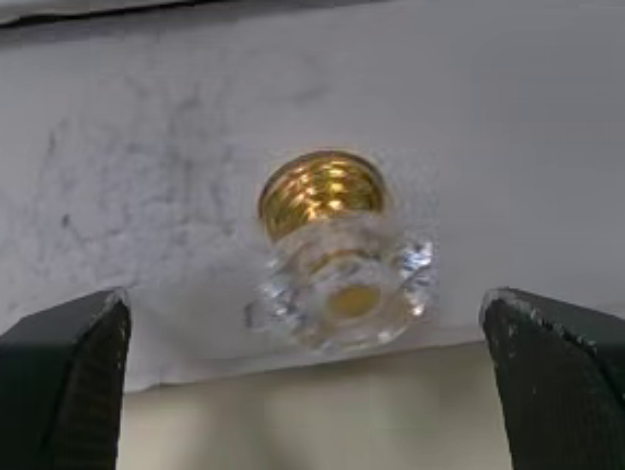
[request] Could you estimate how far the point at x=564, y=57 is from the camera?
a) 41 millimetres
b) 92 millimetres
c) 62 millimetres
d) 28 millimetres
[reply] b) 92 millimetres
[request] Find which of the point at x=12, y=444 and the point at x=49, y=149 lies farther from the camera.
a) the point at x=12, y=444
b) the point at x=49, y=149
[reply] b) the point at x=49, y=149
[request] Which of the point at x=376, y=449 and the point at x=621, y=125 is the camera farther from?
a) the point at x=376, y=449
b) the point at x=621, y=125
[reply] a) the point at x=376, y=449
